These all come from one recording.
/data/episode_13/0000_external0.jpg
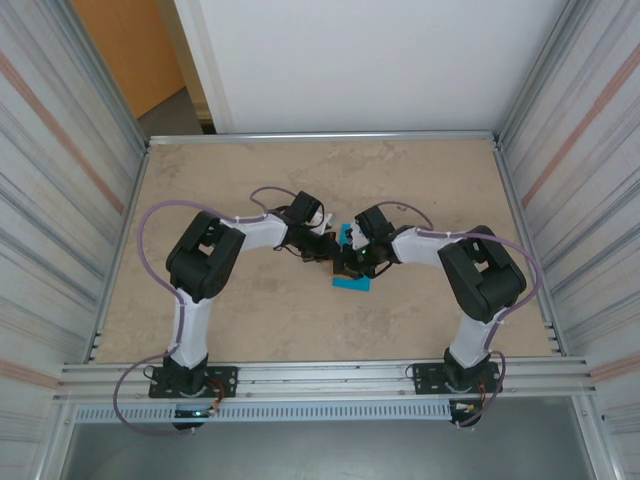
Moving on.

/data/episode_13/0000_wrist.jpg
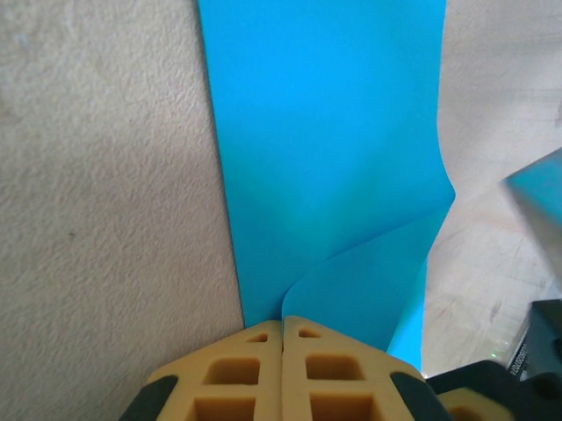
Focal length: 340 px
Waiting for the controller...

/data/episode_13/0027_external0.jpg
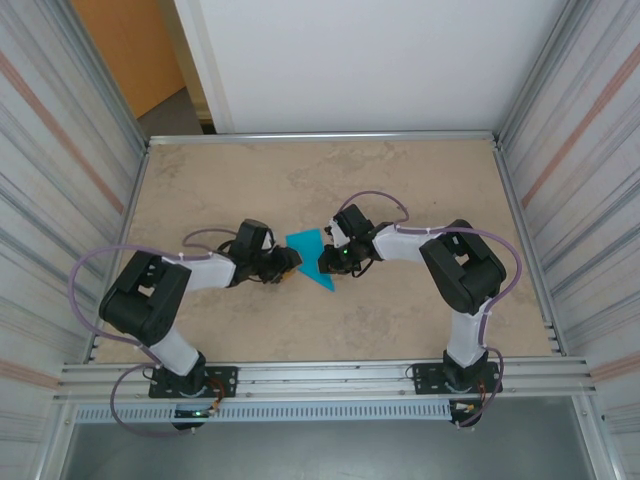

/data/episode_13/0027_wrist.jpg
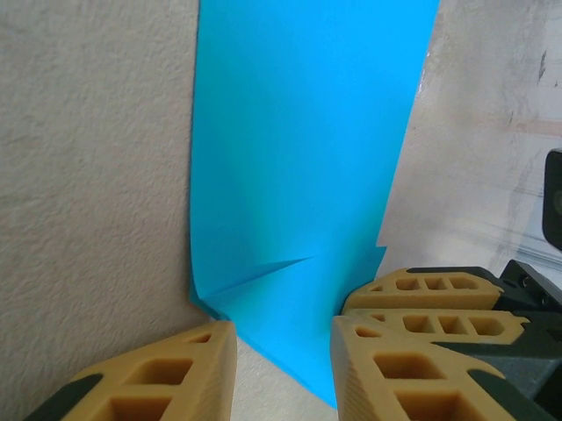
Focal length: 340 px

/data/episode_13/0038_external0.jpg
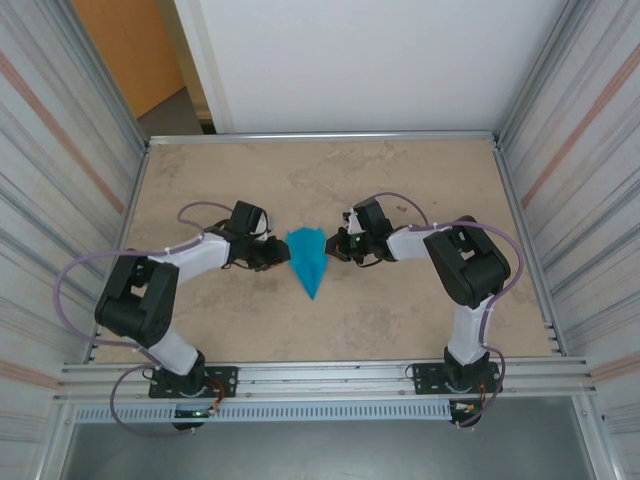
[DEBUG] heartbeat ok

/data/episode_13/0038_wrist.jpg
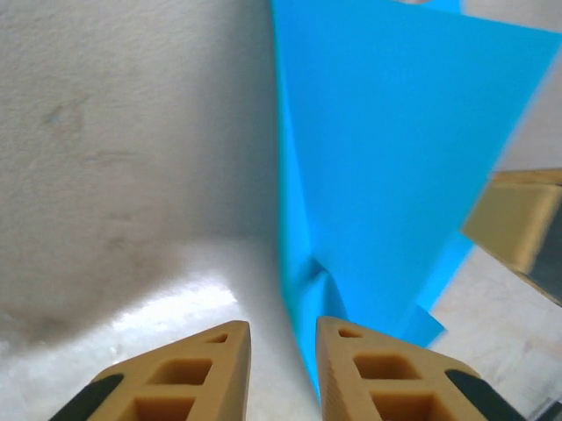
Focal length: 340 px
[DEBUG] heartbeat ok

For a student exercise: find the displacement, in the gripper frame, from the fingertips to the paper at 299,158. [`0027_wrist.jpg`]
Right 0.005 metres, up 0.041 metres, forward 0.029 metres

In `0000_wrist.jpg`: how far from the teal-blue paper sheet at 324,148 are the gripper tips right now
Roughly 0.051 metres

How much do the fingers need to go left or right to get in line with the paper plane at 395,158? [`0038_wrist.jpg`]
Right 0.035 metres

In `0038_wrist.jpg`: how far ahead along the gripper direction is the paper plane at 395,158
Roughly 0.032 metres

